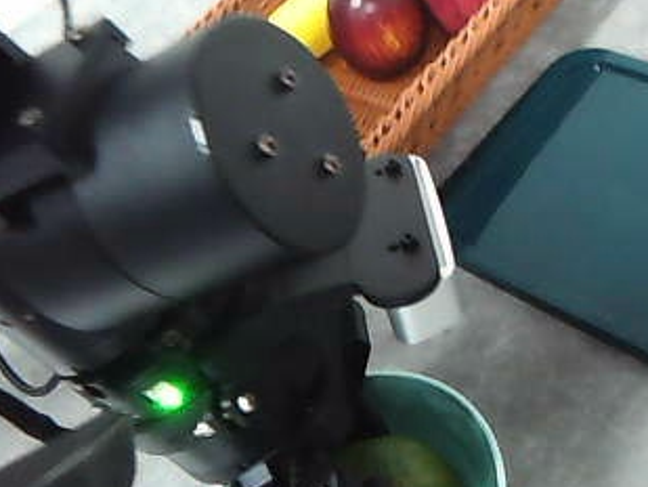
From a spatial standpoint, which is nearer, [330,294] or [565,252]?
[330,294]

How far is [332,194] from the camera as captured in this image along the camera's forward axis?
0.796 ft

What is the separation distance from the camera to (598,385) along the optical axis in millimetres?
406

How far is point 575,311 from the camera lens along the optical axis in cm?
42.4

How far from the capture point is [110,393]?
28.0 centimetres

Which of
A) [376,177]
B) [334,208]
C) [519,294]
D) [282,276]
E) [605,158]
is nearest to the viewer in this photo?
[334,208]

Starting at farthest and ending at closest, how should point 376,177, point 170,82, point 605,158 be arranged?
1. point 605,158
2. point 376,177
3. point 170,82

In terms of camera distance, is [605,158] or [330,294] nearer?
[330,294]

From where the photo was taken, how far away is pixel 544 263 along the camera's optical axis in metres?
0.456

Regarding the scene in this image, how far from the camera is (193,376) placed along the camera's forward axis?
11.01 inches

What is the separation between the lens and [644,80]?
1.662 feet

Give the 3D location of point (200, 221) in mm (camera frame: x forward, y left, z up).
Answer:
(220, 27, 5)

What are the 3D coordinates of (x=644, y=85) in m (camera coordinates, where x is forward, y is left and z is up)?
(0.505, -0.177, 0.088)

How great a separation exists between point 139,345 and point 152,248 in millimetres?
54

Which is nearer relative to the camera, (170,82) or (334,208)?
(170,82)

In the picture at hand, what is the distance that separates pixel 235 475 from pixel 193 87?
0.474ft

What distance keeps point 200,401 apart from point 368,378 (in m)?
0.110

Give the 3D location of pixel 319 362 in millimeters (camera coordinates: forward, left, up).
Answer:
(302, 1, -37)

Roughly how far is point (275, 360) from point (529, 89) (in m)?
0.310

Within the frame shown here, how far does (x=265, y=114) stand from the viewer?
23.1 cm

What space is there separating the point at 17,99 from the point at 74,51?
1.7cm

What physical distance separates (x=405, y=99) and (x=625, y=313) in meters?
0.156

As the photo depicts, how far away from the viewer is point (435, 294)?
0.298 m
